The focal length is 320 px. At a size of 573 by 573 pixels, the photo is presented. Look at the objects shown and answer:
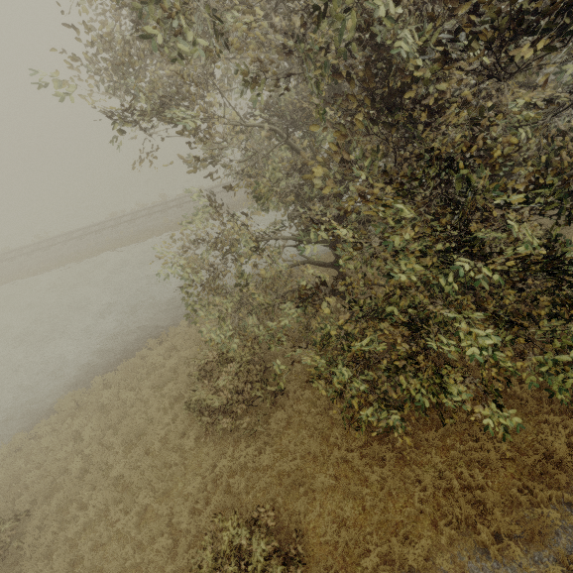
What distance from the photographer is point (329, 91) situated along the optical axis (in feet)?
25.4

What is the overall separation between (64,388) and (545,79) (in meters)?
19.4

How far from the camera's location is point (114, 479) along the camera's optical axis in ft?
36.7

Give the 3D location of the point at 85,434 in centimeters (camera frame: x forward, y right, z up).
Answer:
(1239, -749, -552)

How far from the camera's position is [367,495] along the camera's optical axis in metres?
9.20

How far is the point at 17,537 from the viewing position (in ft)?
33.9

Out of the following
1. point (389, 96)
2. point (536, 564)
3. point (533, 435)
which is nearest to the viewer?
point (389, 96)

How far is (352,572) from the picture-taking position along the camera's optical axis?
8.08 metres

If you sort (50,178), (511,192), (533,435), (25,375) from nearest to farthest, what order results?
(511,192) < (533,435) < (25,375) < (50,178)

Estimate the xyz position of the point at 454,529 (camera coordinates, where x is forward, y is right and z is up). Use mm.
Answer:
(8107, 4258, -6125)

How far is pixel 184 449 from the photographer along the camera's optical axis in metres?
11.1

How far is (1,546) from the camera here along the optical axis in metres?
9.91

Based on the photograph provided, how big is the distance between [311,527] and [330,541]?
599 mm

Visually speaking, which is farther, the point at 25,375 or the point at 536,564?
the point at 25,375

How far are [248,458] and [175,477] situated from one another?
2.42 metres

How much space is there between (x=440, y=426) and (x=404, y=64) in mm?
10060

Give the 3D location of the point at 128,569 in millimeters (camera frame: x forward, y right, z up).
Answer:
(9236, -4340, -7787)

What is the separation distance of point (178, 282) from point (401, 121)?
17.6m

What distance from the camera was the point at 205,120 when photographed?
7.04 m

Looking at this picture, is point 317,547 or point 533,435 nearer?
point 317,547

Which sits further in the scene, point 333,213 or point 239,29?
point 333,213
